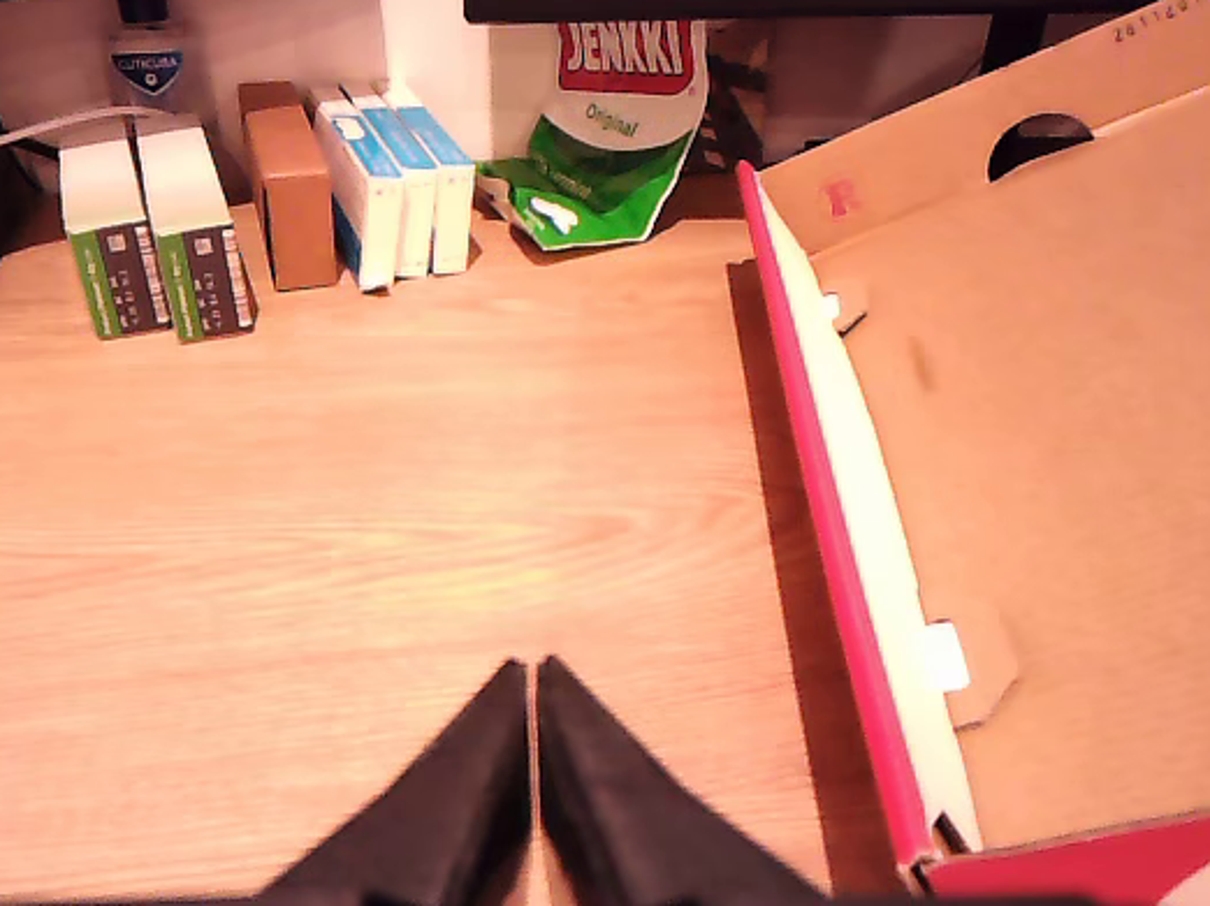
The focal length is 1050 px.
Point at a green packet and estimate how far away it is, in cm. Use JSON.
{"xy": [596, 174], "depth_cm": 55.2}
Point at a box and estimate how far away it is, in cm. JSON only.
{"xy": [290, 179], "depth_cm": 47.1}
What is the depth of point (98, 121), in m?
0.553
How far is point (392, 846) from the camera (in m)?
0.087
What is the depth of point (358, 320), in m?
0.466
